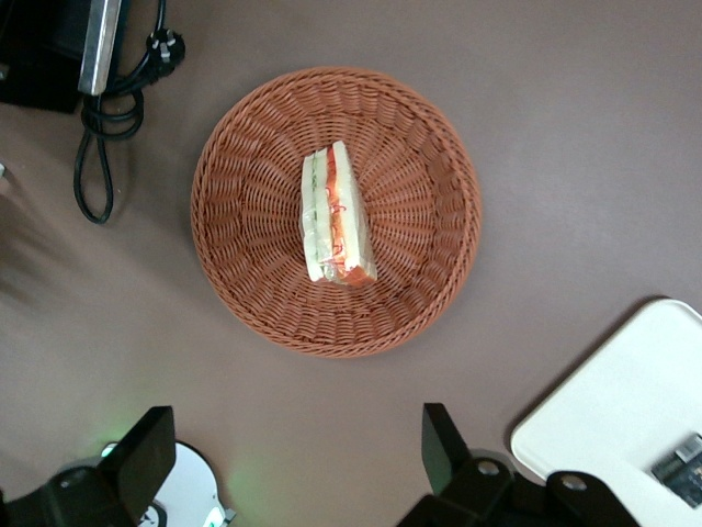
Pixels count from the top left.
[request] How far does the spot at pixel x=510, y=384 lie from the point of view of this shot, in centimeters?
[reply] It's about 51.4 cm away.
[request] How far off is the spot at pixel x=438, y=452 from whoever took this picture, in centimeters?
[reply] The depth is 12.4 cm.
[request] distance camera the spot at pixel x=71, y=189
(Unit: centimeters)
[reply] Roughly 49.6 cm.
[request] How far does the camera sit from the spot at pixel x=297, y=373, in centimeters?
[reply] 53.3 cm or so.
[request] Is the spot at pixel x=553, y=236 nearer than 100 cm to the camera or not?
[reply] Yes.
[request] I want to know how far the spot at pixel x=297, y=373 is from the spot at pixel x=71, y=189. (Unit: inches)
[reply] Estimated: 13.6 in.
